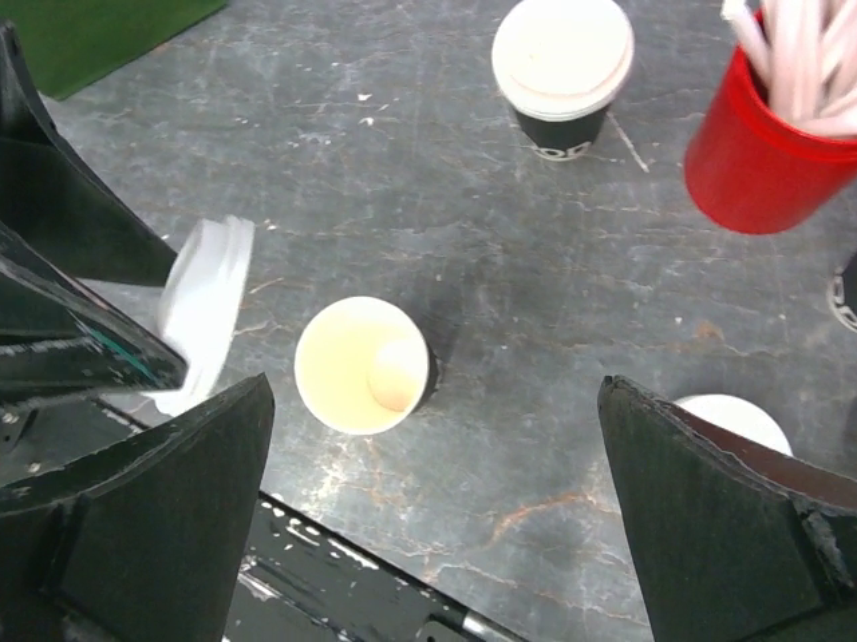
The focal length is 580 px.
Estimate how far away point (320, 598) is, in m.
0.464
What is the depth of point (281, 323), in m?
0.507
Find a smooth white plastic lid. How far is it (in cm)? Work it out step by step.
Position in the image: (196, 314)
Endpoints: (160, 305), (235, 324)
Apparent size = √((235 − 160)² + (324 − 305)²) = 77 px
True size ≈ 3.0 cm
Depth = focal length × true size / apparent size = 580 × 3.0 / 77 = 22.6 cm
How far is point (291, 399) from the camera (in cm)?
49.5
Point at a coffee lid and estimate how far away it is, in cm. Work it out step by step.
Position in the image: (563, 39)
Endpoints: (492, 60), (631, 60)
Apparent size = 631 − 492 = 139 px
True size ≈ 8.8 cm
Depth = focal length × true size / apparent size = 580 × 8.8 / 139 = 36.7 cm
